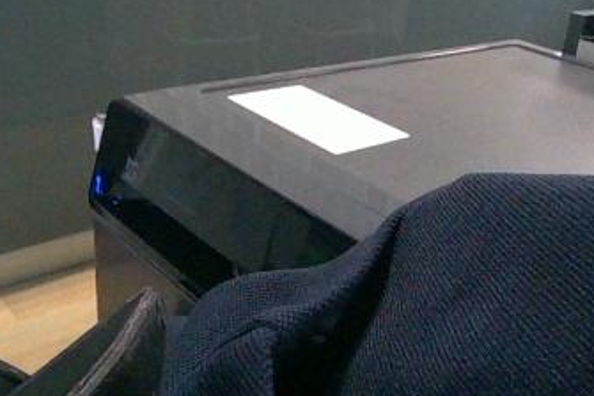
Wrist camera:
The remaining forward travel before the fingers are even with the white label at pixel (316,119) is 38.0 cm.
The clothes at pixel (577,379) has a depth from the camera of 6.9 cm.
